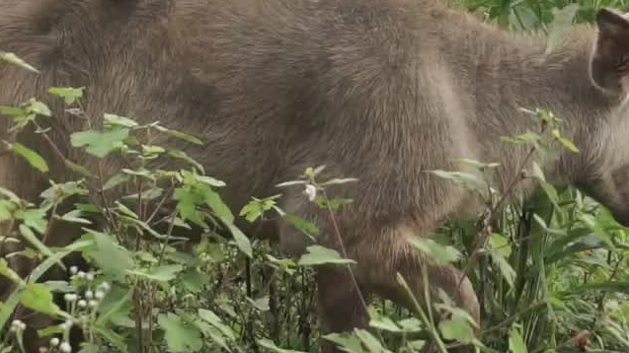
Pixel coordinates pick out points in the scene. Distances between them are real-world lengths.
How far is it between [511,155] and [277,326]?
0.91 m

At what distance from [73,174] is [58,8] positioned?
0.46 metres

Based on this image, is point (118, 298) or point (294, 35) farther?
point (294, 35)

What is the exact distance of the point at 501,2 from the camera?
155 inches

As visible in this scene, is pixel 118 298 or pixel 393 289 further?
pixel 393 289

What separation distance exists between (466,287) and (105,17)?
1252mm

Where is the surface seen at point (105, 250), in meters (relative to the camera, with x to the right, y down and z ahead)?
(-0.37, 0.13, 2.35)

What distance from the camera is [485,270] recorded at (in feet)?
12.2

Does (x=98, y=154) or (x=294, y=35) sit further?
(x=294, y=35)

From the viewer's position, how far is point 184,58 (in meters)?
3.60

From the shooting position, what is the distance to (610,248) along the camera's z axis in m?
4.08

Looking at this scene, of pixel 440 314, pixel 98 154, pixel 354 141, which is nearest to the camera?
pixel 98 154

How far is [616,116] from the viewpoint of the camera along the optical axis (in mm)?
3799

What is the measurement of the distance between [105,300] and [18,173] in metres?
1.31

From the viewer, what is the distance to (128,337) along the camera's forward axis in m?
3.58

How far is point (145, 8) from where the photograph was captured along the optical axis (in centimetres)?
365

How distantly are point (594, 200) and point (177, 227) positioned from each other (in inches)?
51.8

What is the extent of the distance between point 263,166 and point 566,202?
100 cm

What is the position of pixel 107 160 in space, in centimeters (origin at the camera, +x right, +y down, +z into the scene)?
(-58, -5, 367)

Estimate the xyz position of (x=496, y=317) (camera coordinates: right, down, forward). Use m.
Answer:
(0.52, 0.41, 3.73)

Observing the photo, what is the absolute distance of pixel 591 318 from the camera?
3737 millimetres

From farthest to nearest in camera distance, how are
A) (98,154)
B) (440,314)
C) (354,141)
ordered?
(354,141) → (440,314) → (98,154)

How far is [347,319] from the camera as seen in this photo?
354cm
